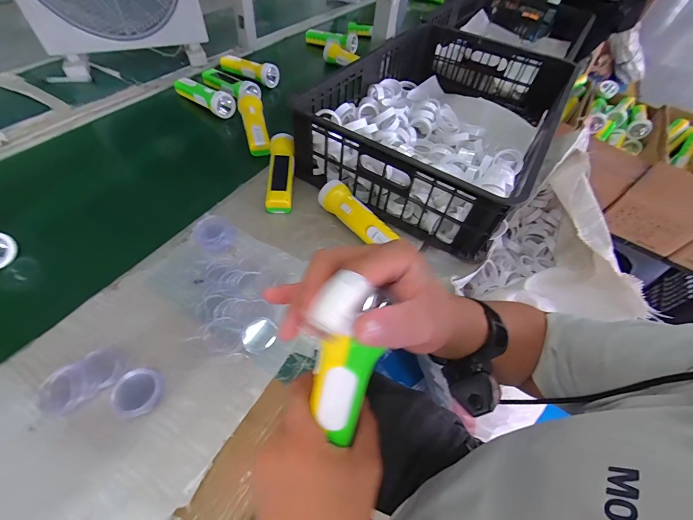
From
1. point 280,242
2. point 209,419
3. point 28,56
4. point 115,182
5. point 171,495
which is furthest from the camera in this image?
point 115,182

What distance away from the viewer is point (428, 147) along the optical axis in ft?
2.18

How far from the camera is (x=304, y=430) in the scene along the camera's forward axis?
0.631ft

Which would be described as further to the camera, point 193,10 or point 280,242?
point 193,10

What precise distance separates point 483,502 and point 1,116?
1020mm

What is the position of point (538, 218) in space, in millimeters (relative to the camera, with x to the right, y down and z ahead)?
(427, -93, 687)

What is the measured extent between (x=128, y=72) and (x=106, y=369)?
2.479 ft

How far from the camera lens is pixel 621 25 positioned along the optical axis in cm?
120.9

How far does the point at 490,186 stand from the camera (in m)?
0.48

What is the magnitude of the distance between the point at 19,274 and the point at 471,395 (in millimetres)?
636

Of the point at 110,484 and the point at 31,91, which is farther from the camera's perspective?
the point at 31,91

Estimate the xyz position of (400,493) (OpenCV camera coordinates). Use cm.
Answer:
(6.9, 29.5, 39.1)

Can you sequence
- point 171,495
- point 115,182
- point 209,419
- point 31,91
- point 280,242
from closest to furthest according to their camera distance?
point 171,495 → point 209,419 → point 280,242 → point 31,91 → point 115,182

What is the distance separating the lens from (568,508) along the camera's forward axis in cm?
20.1

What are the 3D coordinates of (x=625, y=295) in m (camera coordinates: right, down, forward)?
(0.452, 0.057, 0.499)

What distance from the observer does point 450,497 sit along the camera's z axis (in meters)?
0.30

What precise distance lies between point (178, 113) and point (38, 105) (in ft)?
1.14

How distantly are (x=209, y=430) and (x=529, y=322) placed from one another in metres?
0.36

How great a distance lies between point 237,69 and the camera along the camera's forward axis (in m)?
0.78

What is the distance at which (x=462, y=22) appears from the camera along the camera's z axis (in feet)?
3.67

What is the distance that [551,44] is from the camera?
1100 millimetres

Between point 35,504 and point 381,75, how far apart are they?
0.90 m

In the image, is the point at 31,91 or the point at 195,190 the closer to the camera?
the point at 31,91
